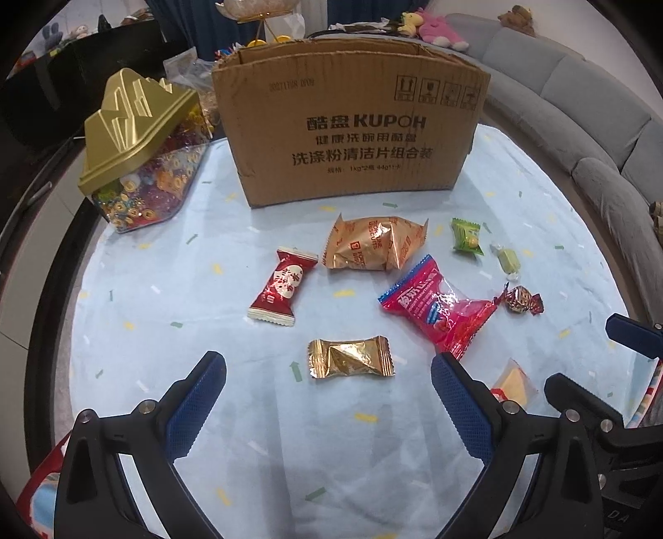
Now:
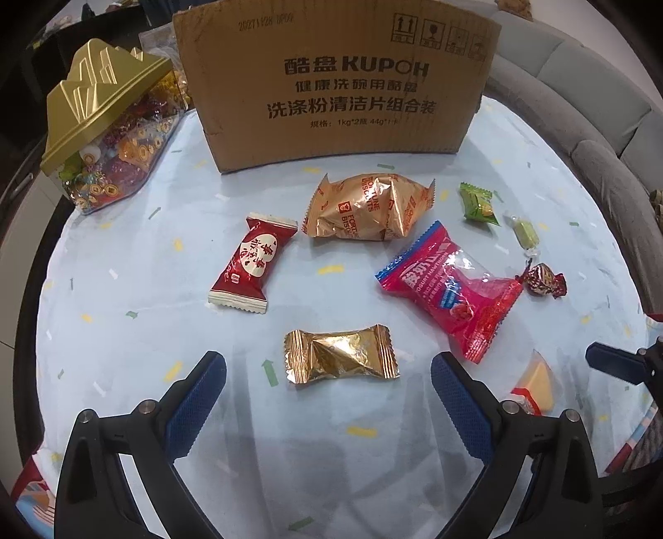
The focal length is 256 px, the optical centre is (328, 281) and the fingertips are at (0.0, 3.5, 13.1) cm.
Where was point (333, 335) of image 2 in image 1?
[345, 343]
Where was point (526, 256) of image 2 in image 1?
[507, 279]
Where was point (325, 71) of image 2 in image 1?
[339, 128]
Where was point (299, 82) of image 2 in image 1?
[318, 136]
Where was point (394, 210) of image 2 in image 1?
[392, 249]
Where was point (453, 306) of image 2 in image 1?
[436, 322]
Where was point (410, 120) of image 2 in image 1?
[411, 165]
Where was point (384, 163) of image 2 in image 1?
[389, 201]
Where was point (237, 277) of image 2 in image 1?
[272, 298]
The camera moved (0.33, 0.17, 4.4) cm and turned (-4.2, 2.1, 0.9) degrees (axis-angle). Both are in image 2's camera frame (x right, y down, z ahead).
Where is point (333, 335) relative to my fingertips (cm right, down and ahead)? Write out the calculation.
In image 1: (345, 343)
Lens distortion: small
Without the rotation = (345, 343) rotated by (4.2, -2.1, -0.9) degrees = (336, 323)
Shift in y = 323 - 335 = -12 px
Pixels from centre = 323 - 281 = 42 px
Depth = (focal length * move down - pixels from centre * move ahead) / shift = (256 * 0.17 - 42 * 4.4) / (-12) = (43.52 - 184.8) / (-12) = -141.28 / (-12) = 11.8 cm
Right of the camera = (x - centre x) * depth / focal length = (333 - 328) * 11.8 / 256 = 0.2 cm
Down from the camera = (y - centre y) * depth / focal length = (335 - 281) * 11.8 / 256 = 2.5 cm
Offset = (right, down, depth) - fingertips = (0.2, 2.5, 11.8) - (0.0, 3.5, 13.1) = (0.2, -1.0, -1.3) cm
Between the fingers? maybe
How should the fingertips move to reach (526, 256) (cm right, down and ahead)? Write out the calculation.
In image 1: (507, 279)
Lens distortion: too large to triangulate
Depth ≈ 15.8 cm
Right of the camera ≈ 15.8 cm
Down from the camera ≈ -2.1 cm
Offset = (right, down, depth) - fingertips = (15.8, -2.1, 15.8) - (0.0, 3.5, 13.1) = (15.8, -5.6, 2.7) cm
Between the fingers? no
